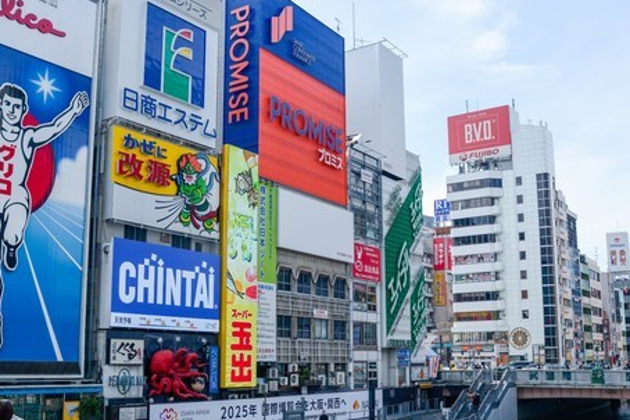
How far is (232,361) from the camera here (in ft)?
145

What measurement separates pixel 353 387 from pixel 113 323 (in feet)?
85.3

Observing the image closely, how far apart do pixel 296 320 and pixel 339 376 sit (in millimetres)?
7515

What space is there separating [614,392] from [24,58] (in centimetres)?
5088

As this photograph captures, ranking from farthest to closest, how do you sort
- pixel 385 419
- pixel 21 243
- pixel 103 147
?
pixel 385 419, pixel 103 147, pixel 21 243

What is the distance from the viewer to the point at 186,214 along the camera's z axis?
142 feet

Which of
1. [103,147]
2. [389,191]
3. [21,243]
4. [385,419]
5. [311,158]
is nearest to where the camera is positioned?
[21,243]

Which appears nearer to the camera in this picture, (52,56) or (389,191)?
(52,56)

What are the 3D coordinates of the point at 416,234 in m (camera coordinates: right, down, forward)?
(10.28, 2.55, 74.66)

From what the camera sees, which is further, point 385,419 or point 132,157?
point 385,419

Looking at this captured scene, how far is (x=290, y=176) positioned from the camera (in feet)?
182

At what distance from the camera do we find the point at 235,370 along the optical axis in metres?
44.4

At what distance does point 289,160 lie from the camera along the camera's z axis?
5545 cm

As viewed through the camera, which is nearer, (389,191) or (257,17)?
(257,17)

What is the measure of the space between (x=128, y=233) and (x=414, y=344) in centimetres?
3883

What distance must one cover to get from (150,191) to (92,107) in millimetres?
5745

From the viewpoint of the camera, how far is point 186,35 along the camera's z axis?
45590 millimetres

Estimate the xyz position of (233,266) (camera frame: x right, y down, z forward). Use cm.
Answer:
(-512, 358, 4586)

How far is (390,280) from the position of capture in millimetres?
67885

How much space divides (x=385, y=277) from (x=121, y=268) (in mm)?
33785

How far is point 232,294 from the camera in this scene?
148 ft

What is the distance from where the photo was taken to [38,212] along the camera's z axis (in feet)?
113

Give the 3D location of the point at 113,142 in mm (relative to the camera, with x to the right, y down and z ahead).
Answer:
(-10955, -3687, 39457)
